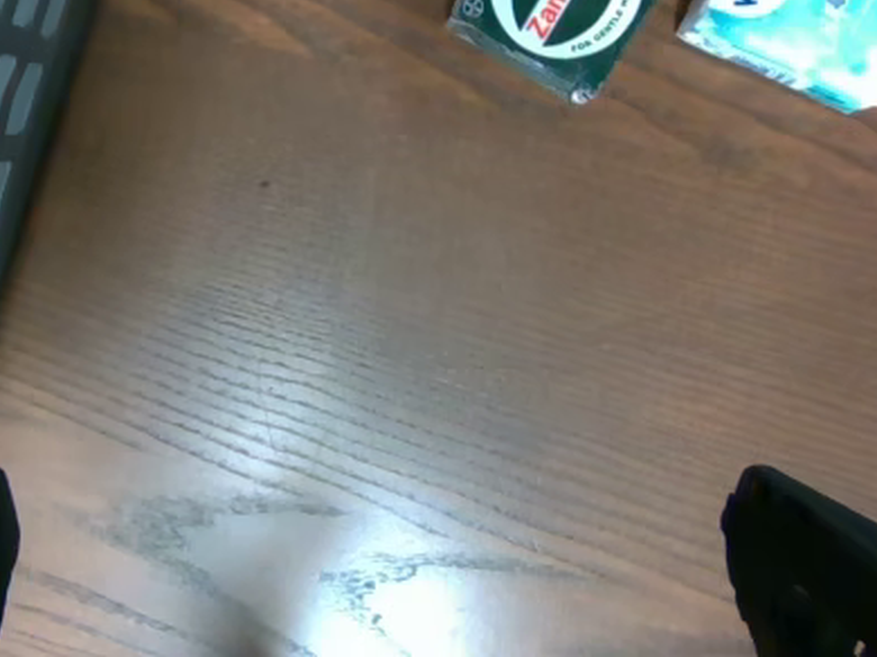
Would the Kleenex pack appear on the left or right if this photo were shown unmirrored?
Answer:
right
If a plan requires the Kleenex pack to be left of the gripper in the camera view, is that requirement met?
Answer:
no
